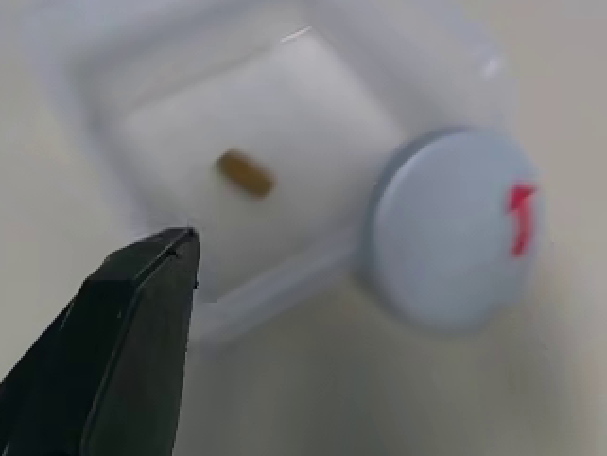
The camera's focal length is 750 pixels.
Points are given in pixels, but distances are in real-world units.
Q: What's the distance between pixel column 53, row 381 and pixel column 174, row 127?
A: Approximately 17.2 cm.
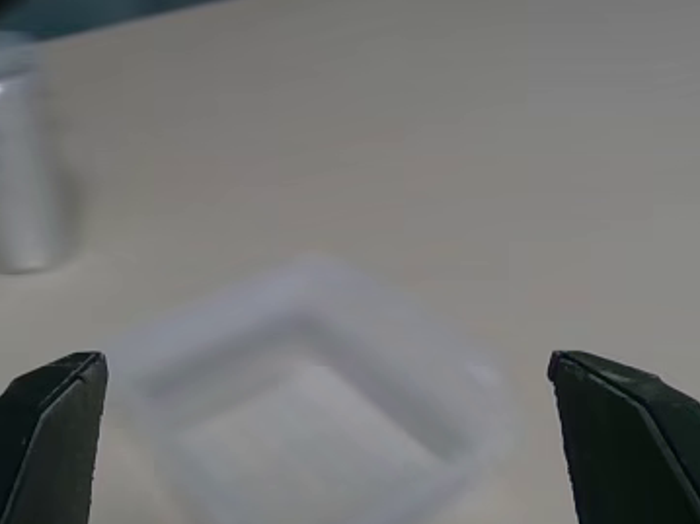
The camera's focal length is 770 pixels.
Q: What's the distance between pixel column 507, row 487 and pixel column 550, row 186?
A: Approximately 23.9 cm.
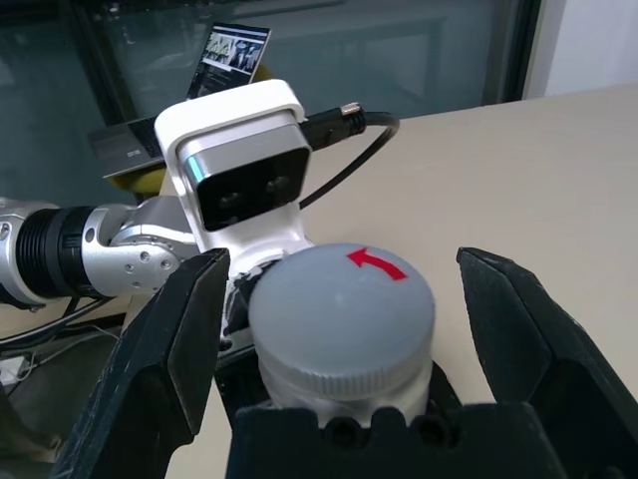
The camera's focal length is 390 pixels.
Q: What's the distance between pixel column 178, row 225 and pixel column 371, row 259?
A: Approximately 13.9 cm.
